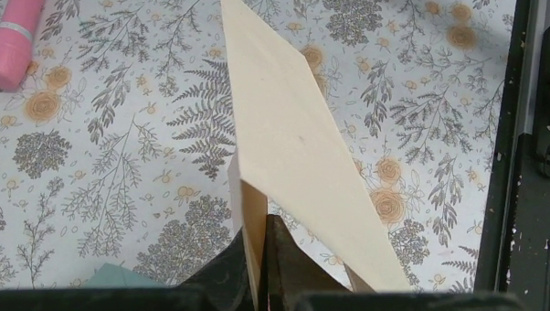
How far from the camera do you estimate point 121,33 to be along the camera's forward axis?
50.2 cm

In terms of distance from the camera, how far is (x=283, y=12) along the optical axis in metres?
0.53

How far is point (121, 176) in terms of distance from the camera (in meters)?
0.43

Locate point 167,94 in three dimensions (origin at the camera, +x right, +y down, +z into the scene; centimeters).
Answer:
(-12.9, -7.2, 47.2)

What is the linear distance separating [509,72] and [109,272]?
1.746 ft

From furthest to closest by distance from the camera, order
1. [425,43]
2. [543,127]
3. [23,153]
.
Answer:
[425,43] → [543,127] → [23,153]

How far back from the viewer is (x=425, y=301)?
0.107ft

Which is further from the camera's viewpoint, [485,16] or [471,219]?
[485,16]

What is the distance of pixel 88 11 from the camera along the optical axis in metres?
0.51

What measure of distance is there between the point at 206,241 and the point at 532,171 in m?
0.38

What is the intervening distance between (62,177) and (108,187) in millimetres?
53

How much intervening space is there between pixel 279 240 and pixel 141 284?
0.33m

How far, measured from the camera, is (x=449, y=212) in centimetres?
43.3

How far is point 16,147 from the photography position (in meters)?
0.44

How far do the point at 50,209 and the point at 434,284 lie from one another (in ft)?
1.36

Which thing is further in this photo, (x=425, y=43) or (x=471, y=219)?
(x=425, y=43)

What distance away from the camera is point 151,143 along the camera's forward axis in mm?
448

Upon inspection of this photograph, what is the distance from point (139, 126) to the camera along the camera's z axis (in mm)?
454

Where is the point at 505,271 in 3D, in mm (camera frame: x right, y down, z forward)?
(245, 123, 412)

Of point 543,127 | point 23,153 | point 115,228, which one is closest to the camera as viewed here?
point 115,228

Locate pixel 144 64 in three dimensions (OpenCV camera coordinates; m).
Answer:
(-0.161, -0.111, 0.486)

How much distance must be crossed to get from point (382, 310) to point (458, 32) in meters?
0.57

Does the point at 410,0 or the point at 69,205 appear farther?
the point at 410,0
